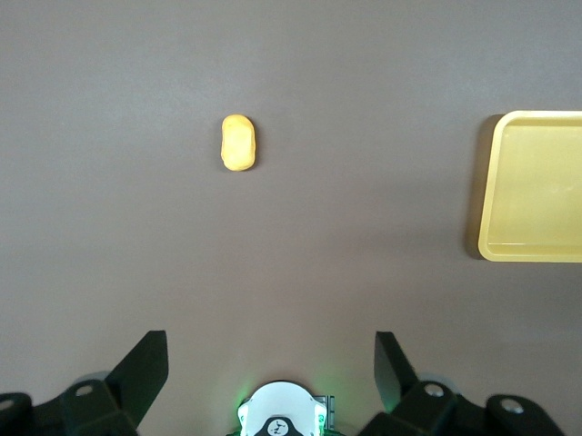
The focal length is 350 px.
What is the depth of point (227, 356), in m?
0.71
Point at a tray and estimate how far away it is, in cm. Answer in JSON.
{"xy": [536, 189], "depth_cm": 62.2}
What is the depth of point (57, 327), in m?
0.71
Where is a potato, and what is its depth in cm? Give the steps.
Location: (239, 143)
Edges: (238, 113), (238, 171)
Size in pixels = 171 - 113 = 58 px
Physical size ~ 9.3 cm
Distance = focal length * physical size / size in pixels = 350 * 9.3 / 58 = 56.1 cm
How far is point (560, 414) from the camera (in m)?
0.72
